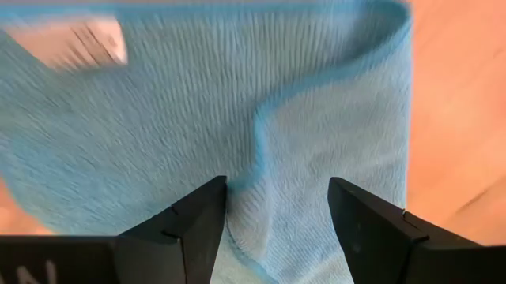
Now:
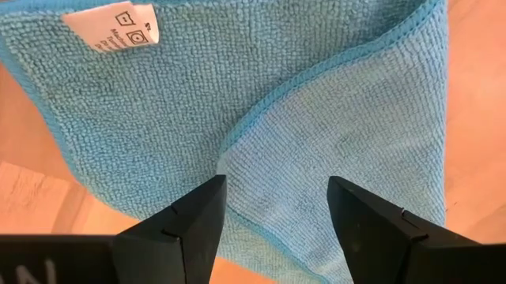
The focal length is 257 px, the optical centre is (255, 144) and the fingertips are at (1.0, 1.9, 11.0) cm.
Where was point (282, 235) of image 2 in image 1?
[257, 255]
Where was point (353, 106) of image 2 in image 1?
[327, 126]
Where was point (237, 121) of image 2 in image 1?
[209, 143]
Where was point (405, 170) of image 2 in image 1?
[373, 186]
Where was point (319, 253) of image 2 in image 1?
[292, 270]
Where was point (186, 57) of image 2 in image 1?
[156, 76]
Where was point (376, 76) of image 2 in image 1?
[349, 99]
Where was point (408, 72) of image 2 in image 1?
[379, 96]
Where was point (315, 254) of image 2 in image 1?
[288, 272]
